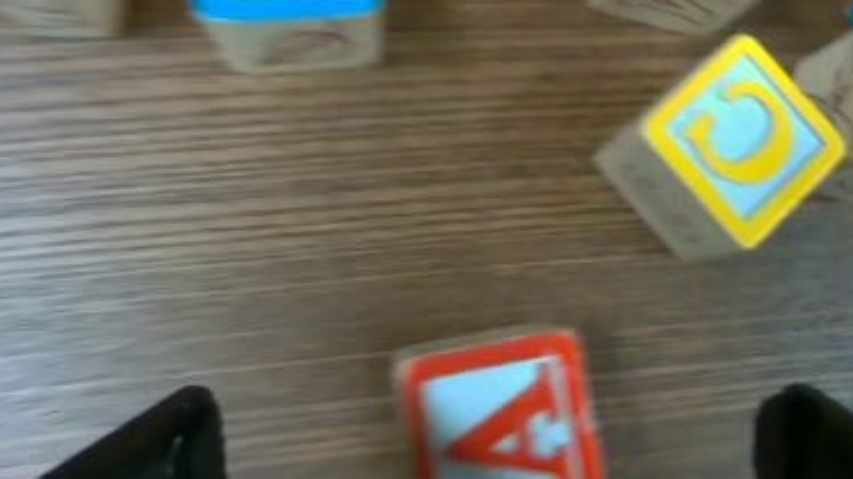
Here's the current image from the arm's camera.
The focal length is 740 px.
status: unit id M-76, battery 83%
Question: What's the left/right, up/down, in/out move that gets the jaws onto the cube at pixel (502, 432)?
Answer: Head 1mm to the right, 20mm down and 18mm forward.

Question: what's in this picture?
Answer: some wooden letter blocks scattered on a brown wood-grain surface, with two dark gripper tips showing near the bottom.

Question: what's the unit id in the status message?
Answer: it's M-76

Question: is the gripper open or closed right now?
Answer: it's open, with its two tips spread well apart.

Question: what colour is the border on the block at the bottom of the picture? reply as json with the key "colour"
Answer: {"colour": "red"}

